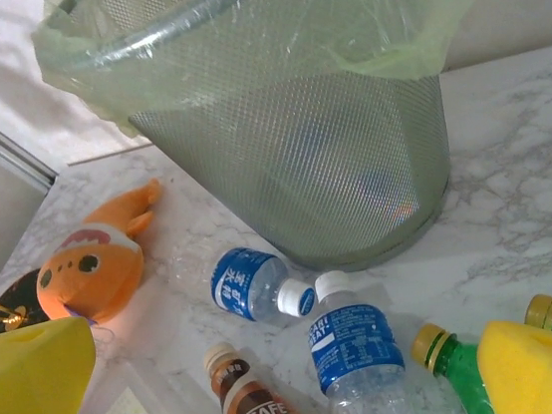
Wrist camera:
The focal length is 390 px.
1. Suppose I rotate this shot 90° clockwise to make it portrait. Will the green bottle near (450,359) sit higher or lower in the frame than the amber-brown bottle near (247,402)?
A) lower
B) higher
A
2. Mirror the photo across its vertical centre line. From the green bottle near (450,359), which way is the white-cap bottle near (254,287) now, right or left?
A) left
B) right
B
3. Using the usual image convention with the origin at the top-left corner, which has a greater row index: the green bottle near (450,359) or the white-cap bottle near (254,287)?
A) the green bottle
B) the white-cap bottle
A
